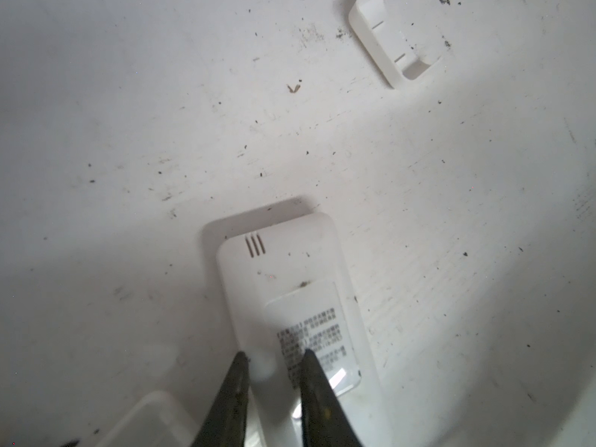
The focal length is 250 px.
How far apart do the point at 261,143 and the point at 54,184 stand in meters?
0.084

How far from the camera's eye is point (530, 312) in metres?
0.175

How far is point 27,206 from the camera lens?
0.082 meters

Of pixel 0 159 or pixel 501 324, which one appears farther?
pixel 501 324

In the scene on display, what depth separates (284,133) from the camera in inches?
4.87

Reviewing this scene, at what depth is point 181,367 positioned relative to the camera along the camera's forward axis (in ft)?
0.320

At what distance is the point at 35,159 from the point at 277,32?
0.121 metres

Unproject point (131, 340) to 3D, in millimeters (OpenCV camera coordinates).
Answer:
(-64, 41, 91)

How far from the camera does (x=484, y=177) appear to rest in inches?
6.89

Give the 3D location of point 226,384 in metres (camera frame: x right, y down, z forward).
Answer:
(-0.022, 0.045, 0.076)

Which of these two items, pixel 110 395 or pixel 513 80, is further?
pixel 513 80

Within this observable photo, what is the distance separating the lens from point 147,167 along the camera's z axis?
9.9 cm

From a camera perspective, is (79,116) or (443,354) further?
(443,354)

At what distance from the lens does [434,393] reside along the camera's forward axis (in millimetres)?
139

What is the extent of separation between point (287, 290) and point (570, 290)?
0.690 feet

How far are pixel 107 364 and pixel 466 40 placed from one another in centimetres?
27.2

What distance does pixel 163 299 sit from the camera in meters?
0.097
